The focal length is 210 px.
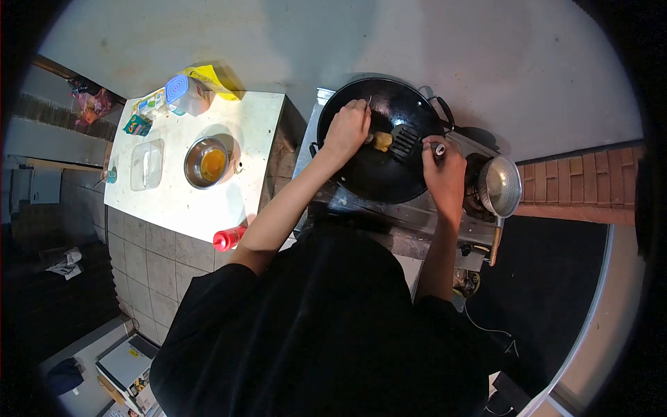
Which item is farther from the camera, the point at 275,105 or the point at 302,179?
the point at 275,105

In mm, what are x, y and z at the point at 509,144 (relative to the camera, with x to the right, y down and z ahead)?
(725, -250, 586)

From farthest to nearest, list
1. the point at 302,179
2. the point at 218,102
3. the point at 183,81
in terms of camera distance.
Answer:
the point at 218,102 → the point at 183,81 → the point at 302,179

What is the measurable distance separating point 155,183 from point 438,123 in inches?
41.59

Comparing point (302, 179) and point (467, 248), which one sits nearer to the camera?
point (302, 179)

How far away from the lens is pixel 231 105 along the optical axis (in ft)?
2.29

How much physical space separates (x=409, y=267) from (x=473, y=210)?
32.9 centimetres

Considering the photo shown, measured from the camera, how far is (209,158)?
70.6cm

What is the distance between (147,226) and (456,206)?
2198 millimetres

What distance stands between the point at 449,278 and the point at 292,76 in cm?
68.2

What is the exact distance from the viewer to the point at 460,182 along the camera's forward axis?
288 millimetres

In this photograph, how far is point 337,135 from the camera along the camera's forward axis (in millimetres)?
356

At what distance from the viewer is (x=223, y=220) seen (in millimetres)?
715

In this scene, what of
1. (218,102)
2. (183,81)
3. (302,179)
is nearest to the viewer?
(302,179)

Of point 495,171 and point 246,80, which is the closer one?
point 495,171

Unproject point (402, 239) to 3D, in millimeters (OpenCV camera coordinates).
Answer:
(262, 110, 698)

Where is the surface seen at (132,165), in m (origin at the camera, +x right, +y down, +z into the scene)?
(-0.925, -0.204, 0.685)

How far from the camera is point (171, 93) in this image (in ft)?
1.66

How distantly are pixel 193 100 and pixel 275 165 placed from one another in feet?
2.86

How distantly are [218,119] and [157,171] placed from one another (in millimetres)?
358

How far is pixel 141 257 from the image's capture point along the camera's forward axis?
4.667ft

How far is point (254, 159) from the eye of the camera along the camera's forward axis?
0.71 m

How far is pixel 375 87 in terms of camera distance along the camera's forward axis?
1.656 ft
